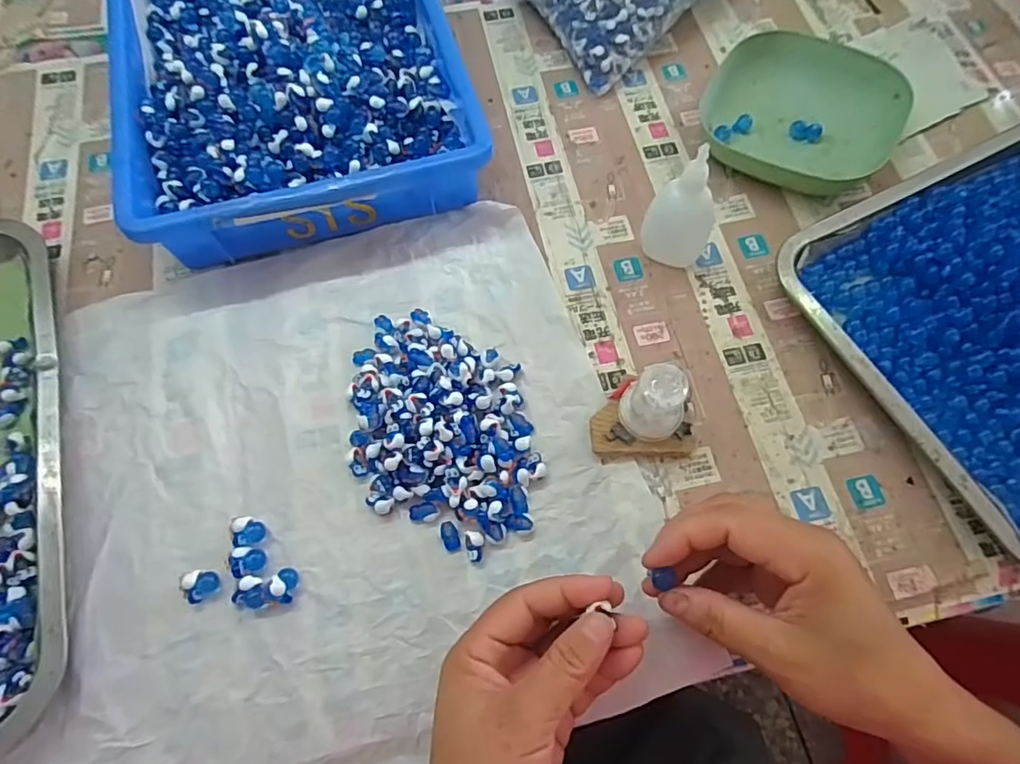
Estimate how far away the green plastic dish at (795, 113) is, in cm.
44.7
